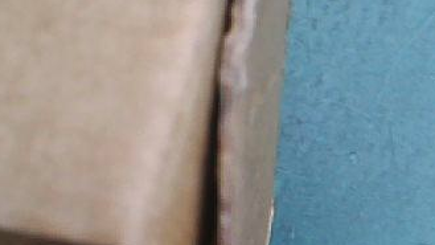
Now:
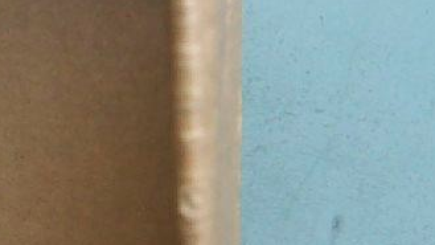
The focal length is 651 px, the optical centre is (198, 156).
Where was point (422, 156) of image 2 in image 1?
out of view
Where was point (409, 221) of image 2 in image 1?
out of view
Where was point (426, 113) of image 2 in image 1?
out of view
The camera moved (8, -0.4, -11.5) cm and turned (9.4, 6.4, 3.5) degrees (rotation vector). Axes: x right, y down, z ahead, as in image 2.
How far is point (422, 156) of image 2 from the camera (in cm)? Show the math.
Match in image 1: out of view, so can't triangulate
Depth ~ 42.9 cm
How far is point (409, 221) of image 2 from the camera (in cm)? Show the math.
Match in image 1: out of view, so can't triangulate
Depth ~ 41.8 cm
